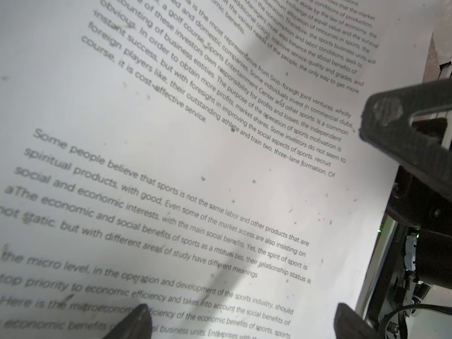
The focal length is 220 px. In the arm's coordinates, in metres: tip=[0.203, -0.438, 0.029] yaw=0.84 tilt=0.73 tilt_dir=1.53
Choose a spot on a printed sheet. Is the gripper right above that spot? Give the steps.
Printed sheet: at (166, 199)
Spot straight below the gripper: (212, 295)
Error right in the image ≈ -0.024 m
Error up in the image ≈ 0.047 m
Image right, in the arm's axes = (cos(yaw), sin(yaw)) = (cos(0.84), sin(0.84)) = (0.667, 0.745)
Image up, in the arm's axes = (-sin(yaw), cos(yaw)) = (-0.745, 0.667)
Move = error right × image right + error up × image up = -0.024 × (0.667, 0.745) + 0.047 × (-0.745, 0.667) = (-0.051, 0.013) m
Goal = tip + move = (0.203, -0.438) + (-0.051, 0.013) = (0.152, -0.425) m
Distance to move = √((-0.051)² + 0.013²) = 0.053 m
Lined up (within 0.02 m)? 0.053 ≥ 0.02, so no
